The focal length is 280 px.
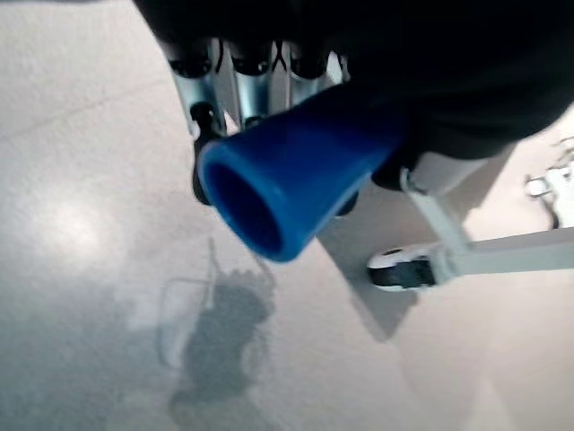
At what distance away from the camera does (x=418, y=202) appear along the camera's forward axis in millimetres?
456

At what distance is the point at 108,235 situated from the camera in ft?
1.31

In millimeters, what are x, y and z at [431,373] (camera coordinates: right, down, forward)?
(272, 279, 549)

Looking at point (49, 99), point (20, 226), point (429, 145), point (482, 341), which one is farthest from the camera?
point (482, 341)

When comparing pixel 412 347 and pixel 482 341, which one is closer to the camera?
pixel 412 347

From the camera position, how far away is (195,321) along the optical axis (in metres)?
0.41

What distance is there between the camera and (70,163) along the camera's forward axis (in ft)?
1.32

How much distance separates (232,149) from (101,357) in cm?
41.9

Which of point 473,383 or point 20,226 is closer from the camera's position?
point 20,226

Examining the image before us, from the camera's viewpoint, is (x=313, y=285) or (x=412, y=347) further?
(x=412, y=347)

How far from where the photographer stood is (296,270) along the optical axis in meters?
0.49

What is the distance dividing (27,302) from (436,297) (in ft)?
2.25

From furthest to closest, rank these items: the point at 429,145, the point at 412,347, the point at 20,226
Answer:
the point at 412,347 → the point at 20,226 → the point at 429,145

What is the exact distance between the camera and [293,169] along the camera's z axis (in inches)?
2.57

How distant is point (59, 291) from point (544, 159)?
1.44m

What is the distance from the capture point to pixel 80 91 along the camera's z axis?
1.419 feet

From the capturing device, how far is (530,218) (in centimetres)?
91.0

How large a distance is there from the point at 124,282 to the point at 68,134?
0.23 meters

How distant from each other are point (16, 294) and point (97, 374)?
140 mm

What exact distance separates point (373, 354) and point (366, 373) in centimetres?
3.5

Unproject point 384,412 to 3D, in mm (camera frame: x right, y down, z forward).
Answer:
(161, 319, 492)

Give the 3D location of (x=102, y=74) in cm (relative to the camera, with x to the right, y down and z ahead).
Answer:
(-30.5, -25.1, 45.2)

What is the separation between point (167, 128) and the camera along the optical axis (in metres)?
0.47
